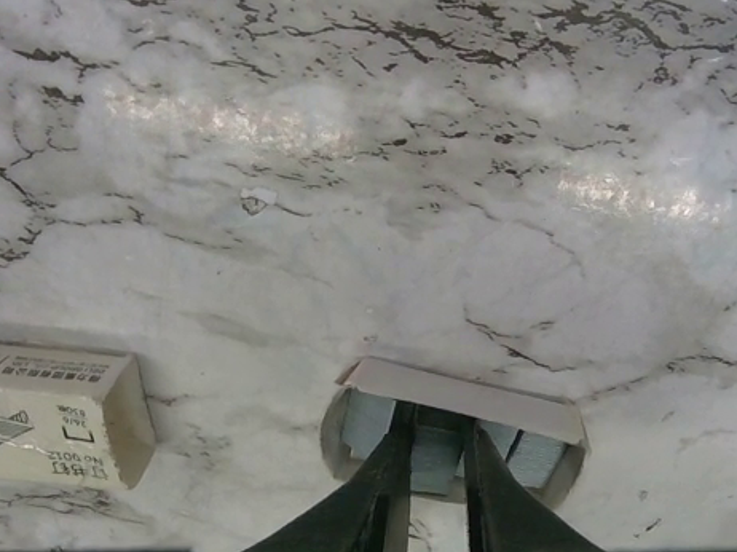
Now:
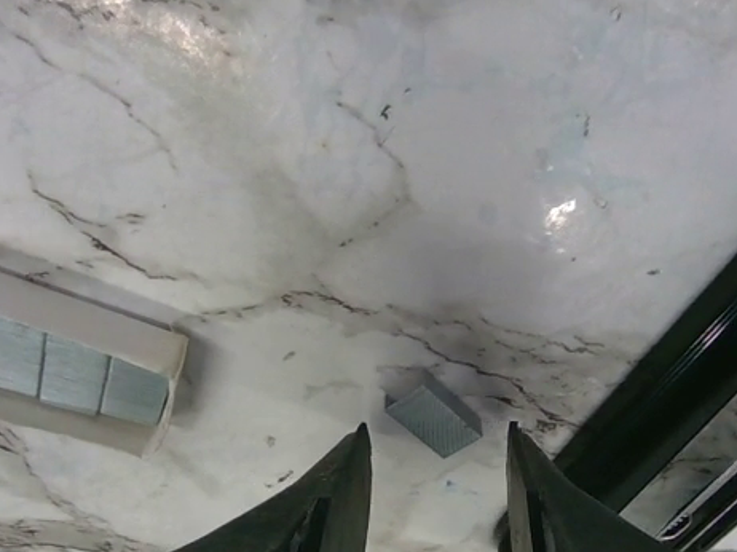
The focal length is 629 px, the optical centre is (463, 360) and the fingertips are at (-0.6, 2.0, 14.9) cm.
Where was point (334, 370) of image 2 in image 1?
[708, 421]
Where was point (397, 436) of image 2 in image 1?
out of view
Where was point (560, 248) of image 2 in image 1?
out of view
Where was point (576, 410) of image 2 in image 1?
out of view
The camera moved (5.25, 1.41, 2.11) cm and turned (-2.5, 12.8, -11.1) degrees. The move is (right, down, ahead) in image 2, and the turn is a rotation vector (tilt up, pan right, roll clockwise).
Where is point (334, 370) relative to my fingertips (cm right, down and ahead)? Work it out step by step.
Same point in image 1: (708, 421)
Lens distortion: small
Without the rotation = (708, 421) rotated by (2.5, -12.8, 11.1) degrees = (544, 421)
Disparity in x = 544 - 334 = 210 px
Pixels from centre = 544 - 463 = 81 px
Depth = (focal length * move right - pixels from centre * move ahead) / disparity = (629 * 5.25 - 81 * 2.11) / 210 = (3302.25 - 170.91) / 210 = 3131.34 / 210 = 14.9 cm
Right of the camera = (x - centre x) * depth / focal length = (334 - 463) * 14.9 / 629 = -3.1 cm
Down from the camera = (y - centre y) * depth / focal length = (370 - 360) * 14.9 / 629 = 0.2 cm
From the fingertips = (right, down, depth) - fingertips = (-3.1, 0.2, 14.9) - (-0.6, 2.0, 14.9) = (-2.5, -1.8, 0.0) cm
Would the fingertips close on that exact spot? maybe
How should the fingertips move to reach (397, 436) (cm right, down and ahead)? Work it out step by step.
Same point in image 1: out of view, so can't triangulate
Depth by eye ~ 16.2 cm
Right of the camera = (x - centre x) * depth / focal length = (397 - 463) * 16.2 / 629 = -1.7 cm
Down from the camera = (y - centre y) * depth / focal length = (436 - 360) * 16.2 / 629 = 2.0 cm
From the fingertips = (right, down, depth) - fingertips = (-1.7, 2.0, 16.2) - (-0.6, 2.0, 14.9) = (-1.1, 0.0, 1.3) cm
Would the fingertips close on that exact spot? maybe
